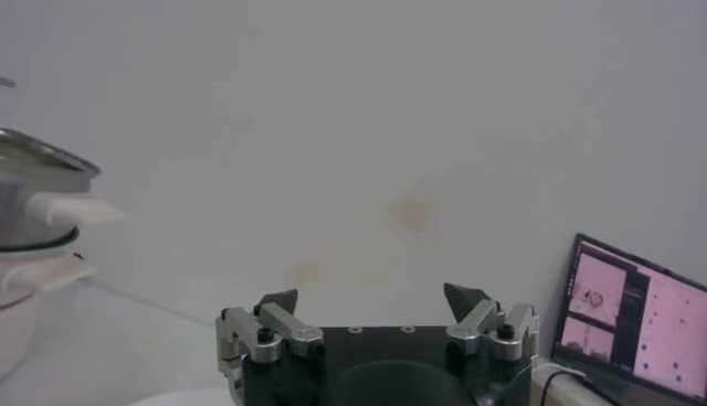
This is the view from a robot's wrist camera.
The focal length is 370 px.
the spot at x=540, y=89 distance from viewpoint: 71.5 centimeters.
the spot at x=604, y=143 distance from viewpoint: 74.2 centimeters.
sensor-to-spot at x=561, y=317 distance: 71.0 centimeters.
distance the spot at x=611, y=27 to the spot at x=552, y=370: 67.6 centimeters.
the spot at x=176, y=113 to the spot at x=561, y=317 dist: 81.9 centimeters.
the spot at x=552, y=370 camera range: 56.5 centimeters.
